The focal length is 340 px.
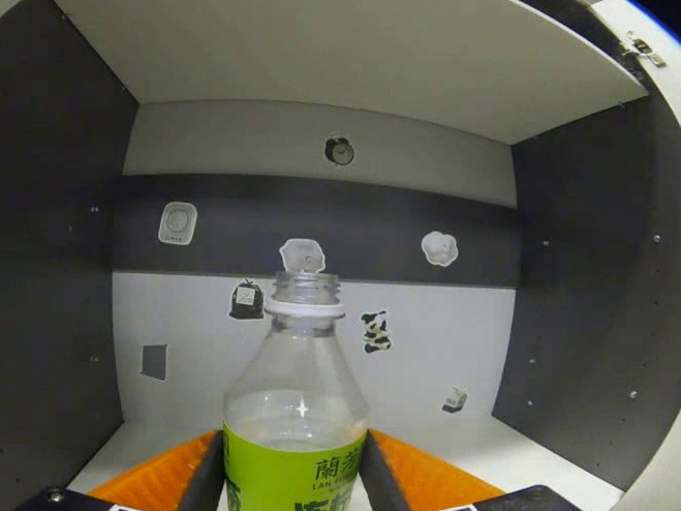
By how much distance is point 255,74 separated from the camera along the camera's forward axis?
277 millimetres

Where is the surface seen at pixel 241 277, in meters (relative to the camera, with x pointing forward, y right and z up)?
(0.308, -0.096, -0.024)

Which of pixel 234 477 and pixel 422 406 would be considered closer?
pixel 234 477

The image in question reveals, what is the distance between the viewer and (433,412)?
0.36 meters

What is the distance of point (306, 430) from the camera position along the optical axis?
0.10m

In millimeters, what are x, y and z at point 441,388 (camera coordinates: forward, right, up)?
(363, 130, -180)

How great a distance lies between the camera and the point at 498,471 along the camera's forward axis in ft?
0.80

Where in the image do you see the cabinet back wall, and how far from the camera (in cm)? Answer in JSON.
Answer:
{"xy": [420, 359], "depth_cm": 35.5}

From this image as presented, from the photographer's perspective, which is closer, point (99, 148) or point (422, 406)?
point (99, 148)

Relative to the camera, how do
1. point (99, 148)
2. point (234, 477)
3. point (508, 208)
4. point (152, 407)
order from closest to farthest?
point (234, 477)
point (99, 148)
point (152, 407)
point (508, 208)

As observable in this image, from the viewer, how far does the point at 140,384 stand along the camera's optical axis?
273 mm

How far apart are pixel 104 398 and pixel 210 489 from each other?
24.6cm

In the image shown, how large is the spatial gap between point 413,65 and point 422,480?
33.8 cm

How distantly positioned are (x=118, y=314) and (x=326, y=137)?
1.004 ft

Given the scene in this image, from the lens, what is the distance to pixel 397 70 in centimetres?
26.9

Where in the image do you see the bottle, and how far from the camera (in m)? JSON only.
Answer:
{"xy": [293, 452], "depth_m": 0.092}

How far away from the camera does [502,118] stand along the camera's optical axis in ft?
1.10

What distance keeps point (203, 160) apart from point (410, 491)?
34.3 centimetres

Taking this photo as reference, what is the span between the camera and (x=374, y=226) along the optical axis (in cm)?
34.6
